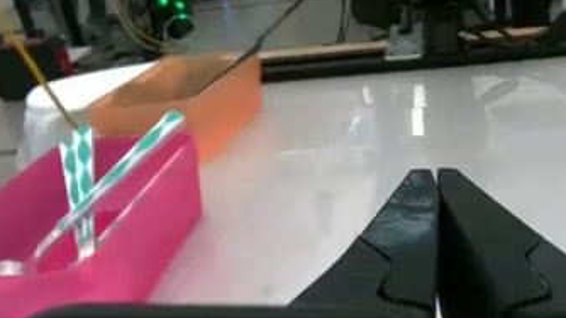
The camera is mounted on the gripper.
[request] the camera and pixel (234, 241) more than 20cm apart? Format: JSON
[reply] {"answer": true}
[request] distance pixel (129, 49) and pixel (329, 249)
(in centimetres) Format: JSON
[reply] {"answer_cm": 361.2}
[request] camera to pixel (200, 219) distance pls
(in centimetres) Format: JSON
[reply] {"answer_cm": 48.0}
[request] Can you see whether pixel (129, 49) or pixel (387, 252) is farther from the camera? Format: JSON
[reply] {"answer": "pixel (129, 49)"}
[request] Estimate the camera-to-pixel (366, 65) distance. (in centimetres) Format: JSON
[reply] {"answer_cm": 72.3}
